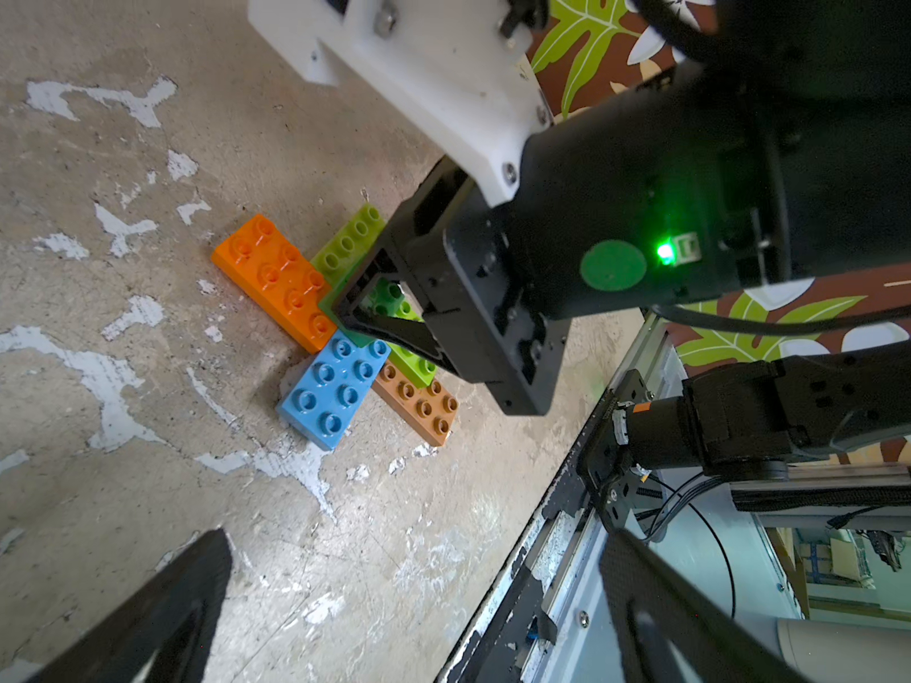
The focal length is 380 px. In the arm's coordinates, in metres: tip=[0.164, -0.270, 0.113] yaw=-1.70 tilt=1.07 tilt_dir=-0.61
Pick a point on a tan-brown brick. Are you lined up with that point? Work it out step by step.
Tan-brown brick: pixel (419, 408)
Where the gripper would land if lowered vertically: (267, 539)
Offset right in the picture ≈ 0.076 m
Offset up in the picture ≈ 0.063 m
Picture right, in the arm's axes = (cos(yaw), sin(yaw)) = (cos(-1.70), sin(-1.70)) = (-0.129, -0.992)
Picture up, in the arm's axes = (-sin(yaw), cos(yaw)) = (0.992, -0.129)
Move = offset right × picture right + offset up × picture up = 0.076 × (-0.129, -0.992) + 0.063 × (0.992, -0.129) = (0.053, -0.084) m
Goal = tip + move = (0.164, -0.270) + (0.053, -0.084) = (0.217, -0.354) m
Distance to move = √(0.053² + (-0.084)²) = 0.099 m
Lined up (within 0.02 m)? 0.099 ≥ 0.02, so no
